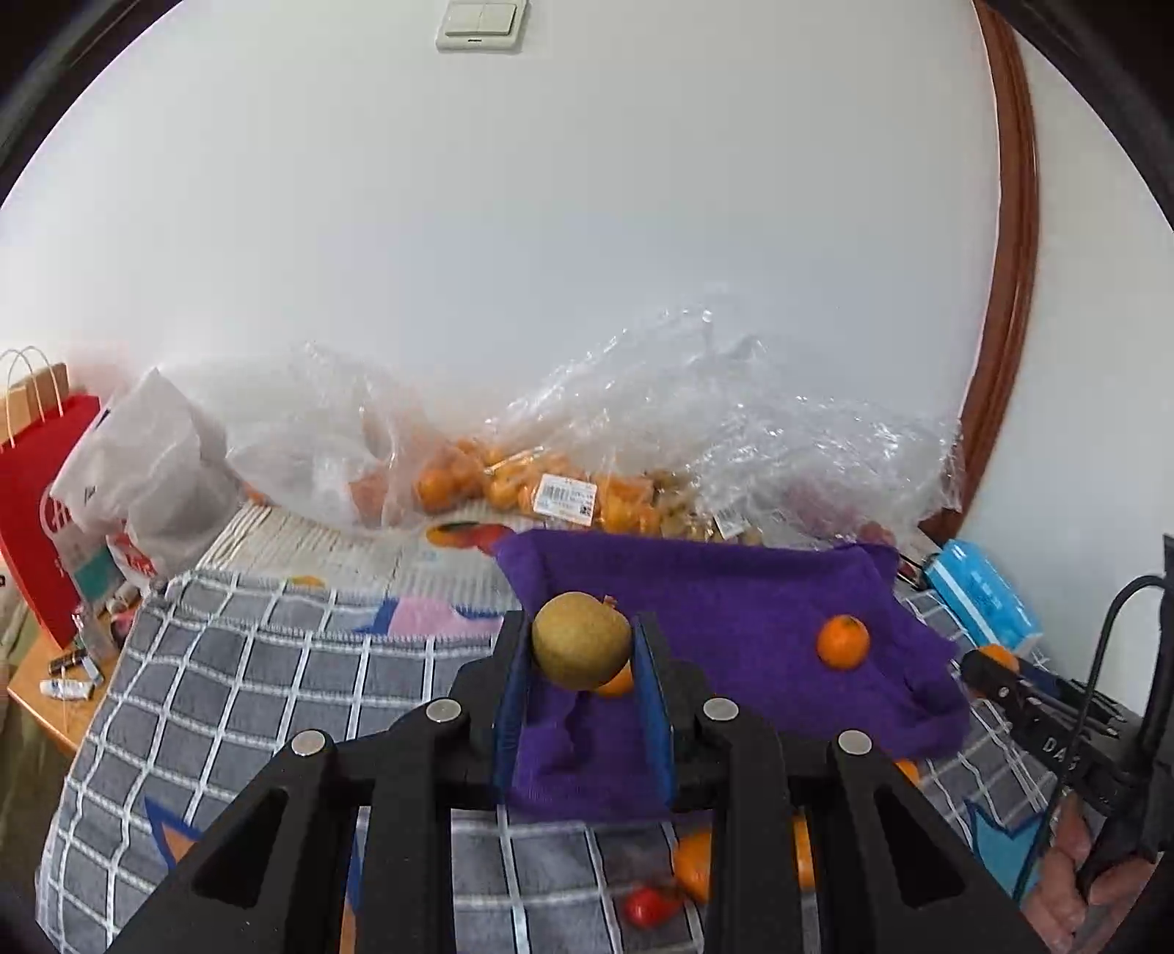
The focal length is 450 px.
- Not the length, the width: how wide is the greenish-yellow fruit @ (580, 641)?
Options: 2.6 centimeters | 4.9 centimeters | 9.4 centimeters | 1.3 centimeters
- 2.6 centimeters
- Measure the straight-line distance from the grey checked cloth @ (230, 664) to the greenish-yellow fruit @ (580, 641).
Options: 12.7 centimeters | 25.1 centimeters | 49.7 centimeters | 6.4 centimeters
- 25.1 centimeters
